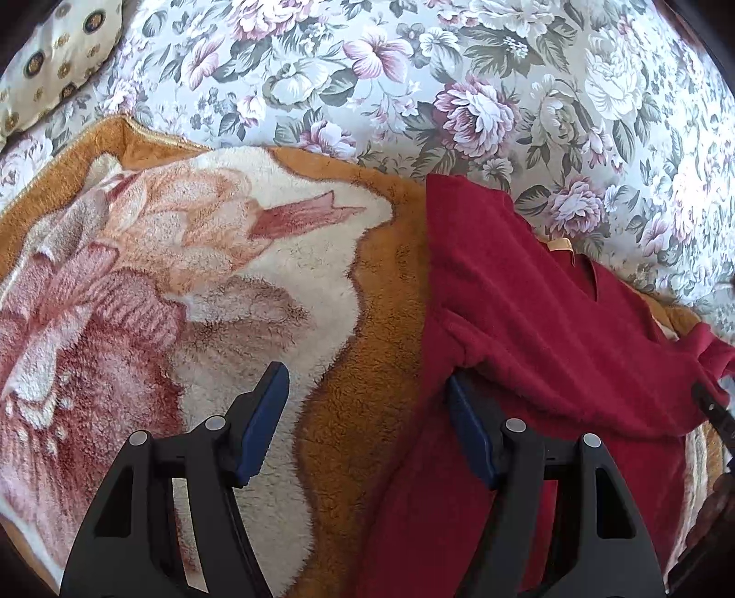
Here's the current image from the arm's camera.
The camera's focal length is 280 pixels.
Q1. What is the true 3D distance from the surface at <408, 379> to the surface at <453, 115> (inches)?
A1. Straight line: 9.1 inches.

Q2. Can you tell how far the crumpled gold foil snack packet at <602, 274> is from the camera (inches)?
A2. No crumpled gold foil snack packet in view, so I can't say.

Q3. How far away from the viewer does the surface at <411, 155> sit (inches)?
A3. The surface at <411, 155> sits about 9.8 inches away.

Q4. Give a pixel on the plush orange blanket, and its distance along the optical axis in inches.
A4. <183, 275>, 5.9 inches

